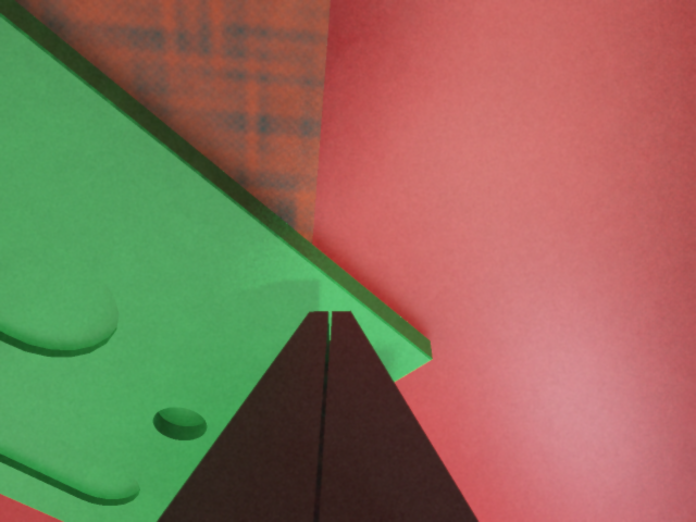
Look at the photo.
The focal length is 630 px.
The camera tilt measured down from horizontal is 52 deg.
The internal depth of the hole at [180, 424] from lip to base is 0.6 cm.
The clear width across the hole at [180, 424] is 1.9 cm.
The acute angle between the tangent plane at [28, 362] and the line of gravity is 90 deg.
